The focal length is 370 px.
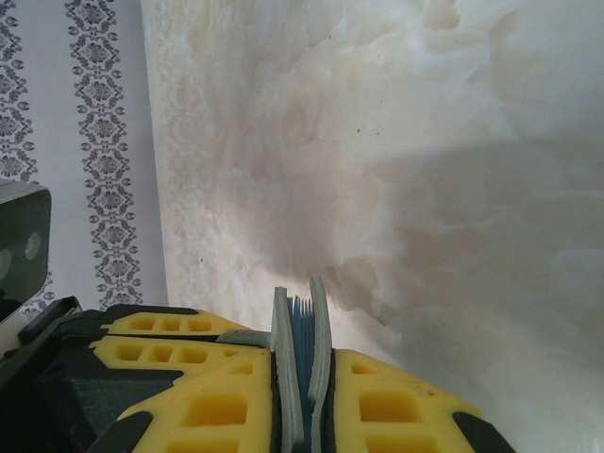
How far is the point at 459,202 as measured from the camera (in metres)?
0.117

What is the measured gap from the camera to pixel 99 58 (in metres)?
0.588

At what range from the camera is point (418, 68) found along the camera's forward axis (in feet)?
0.410

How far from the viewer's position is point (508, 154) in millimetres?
102

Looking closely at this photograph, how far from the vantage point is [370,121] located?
149mm

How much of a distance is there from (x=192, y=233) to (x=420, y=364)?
1.116 feet

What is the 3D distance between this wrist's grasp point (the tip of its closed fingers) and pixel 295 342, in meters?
0.008

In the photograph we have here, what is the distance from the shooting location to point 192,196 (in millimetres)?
415

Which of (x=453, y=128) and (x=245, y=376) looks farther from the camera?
(x=453, y=128)

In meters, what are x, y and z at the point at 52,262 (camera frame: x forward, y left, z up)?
(0.587, 0.399, -0.052)

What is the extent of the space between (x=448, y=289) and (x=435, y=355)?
2.6 cm

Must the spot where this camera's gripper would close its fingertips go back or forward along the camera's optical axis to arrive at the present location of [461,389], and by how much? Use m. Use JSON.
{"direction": "forward", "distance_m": 0.030}

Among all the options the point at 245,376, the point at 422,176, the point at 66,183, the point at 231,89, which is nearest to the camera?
the point at 245,376

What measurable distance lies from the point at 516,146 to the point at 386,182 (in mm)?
52

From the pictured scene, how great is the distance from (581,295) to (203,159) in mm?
327

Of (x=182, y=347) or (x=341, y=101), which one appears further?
(x=341, y=101)

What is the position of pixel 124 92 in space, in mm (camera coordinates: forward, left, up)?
(610, 295, 228)

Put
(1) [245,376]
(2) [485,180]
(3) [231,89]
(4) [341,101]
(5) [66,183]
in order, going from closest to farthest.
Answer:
1. (1) [245,376]
2. (2) [485,180]
3. (4) [341,101]
4. (3) [231,89]
5. (5) [66,183]

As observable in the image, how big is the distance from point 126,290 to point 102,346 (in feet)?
1.839

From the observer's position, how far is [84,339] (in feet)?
0.470

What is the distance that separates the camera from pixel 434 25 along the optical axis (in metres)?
0.118

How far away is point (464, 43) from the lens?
0.359ft

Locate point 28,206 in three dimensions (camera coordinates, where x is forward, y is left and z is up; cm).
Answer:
(13.0, 9.7, 0.9)

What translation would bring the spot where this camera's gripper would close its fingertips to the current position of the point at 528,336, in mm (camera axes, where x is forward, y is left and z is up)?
(9, -62, 6)

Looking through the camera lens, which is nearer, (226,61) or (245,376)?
(245,376)

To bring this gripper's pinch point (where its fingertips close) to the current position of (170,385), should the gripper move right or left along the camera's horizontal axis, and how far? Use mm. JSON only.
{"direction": "left", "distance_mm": 45}

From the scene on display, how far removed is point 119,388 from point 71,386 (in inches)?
0.61
